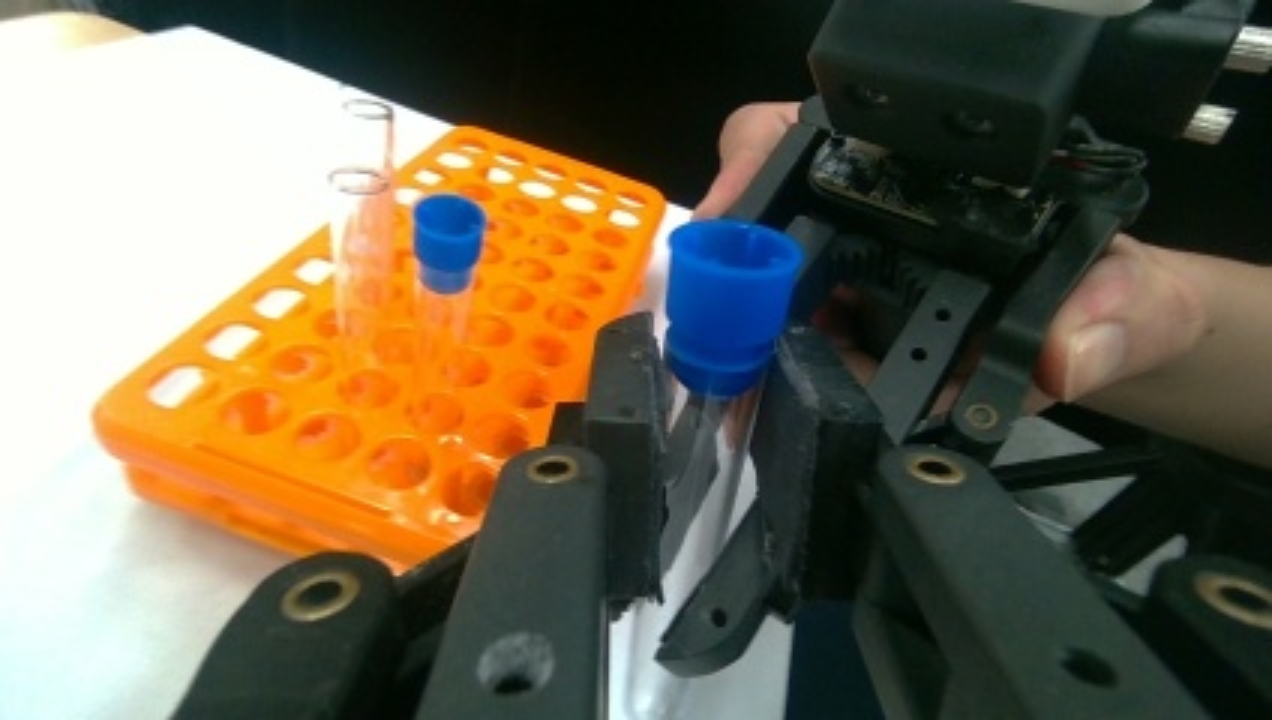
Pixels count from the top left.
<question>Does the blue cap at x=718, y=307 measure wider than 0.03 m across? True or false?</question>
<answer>false</answer>
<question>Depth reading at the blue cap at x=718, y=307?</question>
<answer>about 0.09 m</answer>
